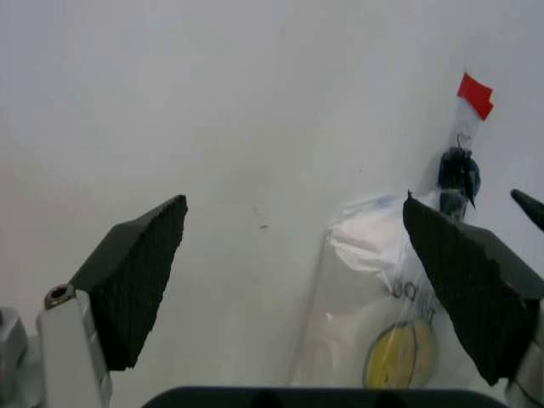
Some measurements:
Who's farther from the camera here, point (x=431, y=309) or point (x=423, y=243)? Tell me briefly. That would be point (x=431, y=309).
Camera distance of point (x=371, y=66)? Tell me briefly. About 36.2 cm from the camera.
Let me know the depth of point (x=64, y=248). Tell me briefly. 35.9 cm or so.
